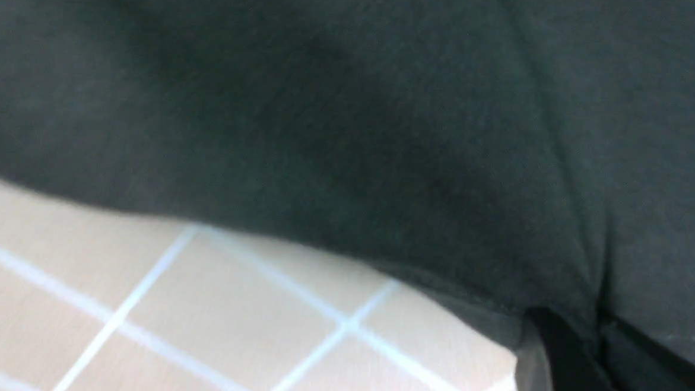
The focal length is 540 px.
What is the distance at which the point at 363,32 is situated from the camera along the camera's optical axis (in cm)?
11.7

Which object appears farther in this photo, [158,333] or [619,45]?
[158,333]

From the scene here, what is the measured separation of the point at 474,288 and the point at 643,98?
5.6 cm

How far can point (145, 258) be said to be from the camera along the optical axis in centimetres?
14.0

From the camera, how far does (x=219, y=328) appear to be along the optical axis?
14.7cm

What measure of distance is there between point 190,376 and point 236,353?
16mm

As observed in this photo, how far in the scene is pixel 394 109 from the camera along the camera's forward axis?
12.4cm

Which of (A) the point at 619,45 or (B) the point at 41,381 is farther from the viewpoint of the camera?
(B) the point at 41,381

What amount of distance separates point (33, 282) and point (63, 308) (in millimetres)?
10

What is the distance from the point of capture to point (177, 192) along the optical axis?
0.436 feet

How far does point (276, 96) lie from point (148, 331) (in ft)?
0.245

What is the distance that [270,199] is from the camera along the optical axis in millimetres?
132

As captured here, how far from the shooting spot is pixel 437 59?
118 millimetres

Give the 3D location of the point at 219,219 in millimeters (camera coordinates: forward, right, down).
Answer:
(134, -31, 6)

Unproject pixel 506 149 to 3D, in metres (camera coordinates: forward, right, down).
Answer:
(0.124, 0.037, -0.011)

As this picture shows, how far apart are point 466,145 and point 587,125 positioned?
2.7 centimetres

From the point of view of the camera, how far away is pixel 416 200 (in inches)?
5.11

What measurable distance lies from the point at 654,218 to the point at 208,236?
0.108 meters

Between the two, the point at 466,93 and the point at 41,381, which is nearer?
the point at 466,93

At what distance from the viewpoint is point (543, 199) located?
0.125 metres

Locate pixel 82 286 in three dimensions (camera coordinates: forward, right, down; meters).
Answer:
(0.145, -0.070, 0.024)
